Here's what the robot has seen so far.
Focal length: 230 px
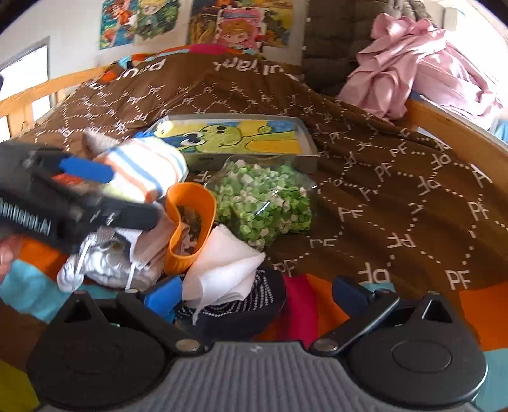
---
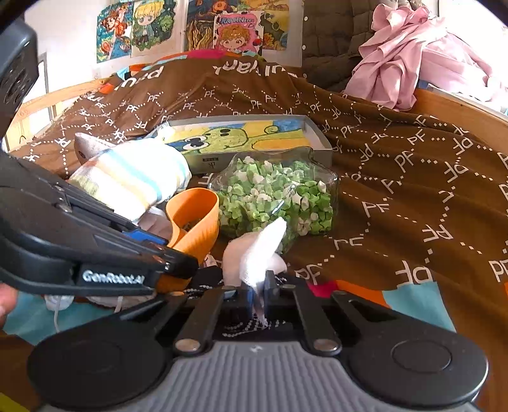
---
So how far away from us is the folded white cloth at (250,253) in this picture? It's roughly 13.9 cm from the lens.
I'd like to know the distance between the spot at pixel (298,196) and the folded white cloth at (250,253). Around 12.0 cm, point to point.
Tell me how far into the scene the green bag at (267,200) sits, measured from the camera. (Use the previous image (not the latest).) Roughly 27.7 cm.
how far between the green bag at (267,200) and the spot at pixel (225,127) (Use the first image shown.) That's roughly 36.1 cm.
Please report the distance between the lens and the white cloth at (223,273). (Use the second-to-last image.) 18.3 cm or so.
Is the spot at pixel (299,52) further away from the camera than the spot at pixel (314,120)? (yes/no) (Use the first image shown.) yes
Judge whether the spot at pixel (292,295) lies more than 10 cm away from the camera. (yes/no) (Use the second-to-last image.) yes
